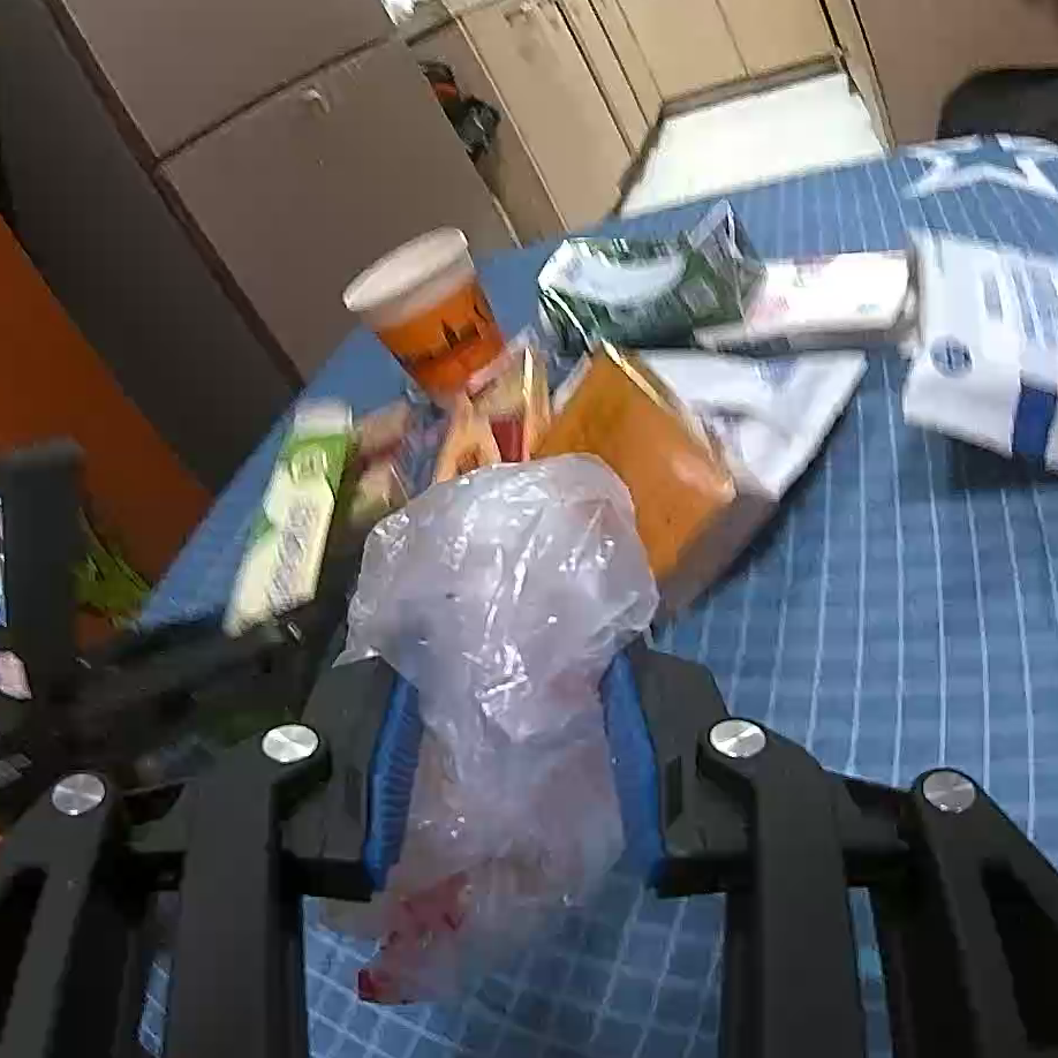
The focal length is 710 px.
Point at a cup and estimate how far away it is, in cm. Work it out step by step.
Pixel: (417, 299)
Edges: (390, 351), (475, 271)
Size in pixels = sqrt((475 - 390)^2 + (351 - 271)^2) = 117 px
True size: about 6.3 cm
Distance from the camera = focal length * true size / size in pixels = 710 * 6.3 / 117 = 38.2 cm
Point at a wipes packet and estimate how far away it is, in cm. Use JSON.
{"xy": [1006, 371], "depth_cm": 18.4}
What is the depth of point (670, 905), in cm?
15.4
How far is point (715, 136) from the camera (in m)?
2.284
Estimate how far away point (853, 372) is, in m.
0.253
